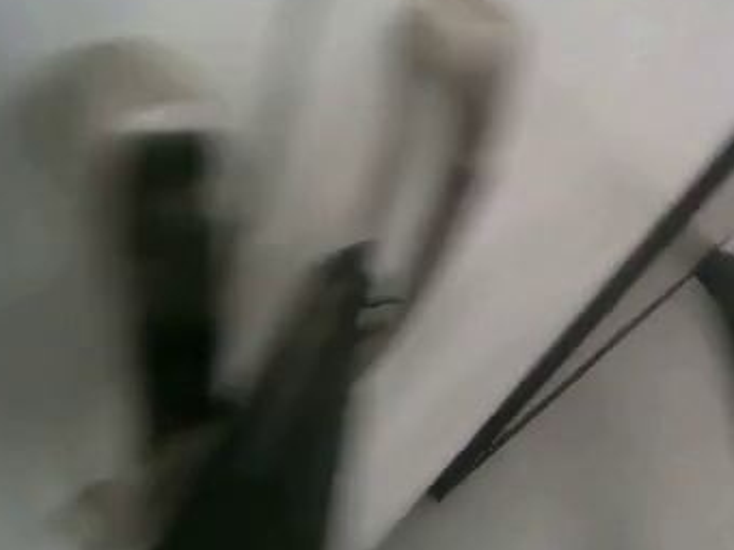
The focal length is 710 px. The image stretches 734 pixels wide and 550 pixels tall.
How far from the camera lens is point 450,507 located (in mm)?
875

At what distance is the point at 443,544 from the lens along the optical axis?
0.84 meters

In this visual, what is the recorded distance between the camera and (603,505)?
0.91 meters

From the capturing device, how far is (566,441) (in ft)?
3.21

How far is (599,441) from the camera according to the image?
0.99m

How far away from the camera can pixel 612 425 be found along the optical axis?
1014 mm

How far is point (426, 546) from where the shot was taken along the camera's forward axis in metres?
0.84

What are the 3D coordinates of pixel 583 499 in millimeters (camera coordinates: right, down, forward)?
(293, 306, 913)

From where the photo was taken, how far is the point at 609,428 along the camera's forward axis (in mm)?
1009

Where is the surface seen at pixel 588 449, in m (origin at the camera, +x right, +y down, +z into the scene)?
(0.318, 0.253, 0.972)

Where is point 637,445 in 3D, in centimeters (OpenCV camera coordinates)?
(40.5, 25.6, 99.8)

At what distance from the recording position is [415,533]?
850 millimetres
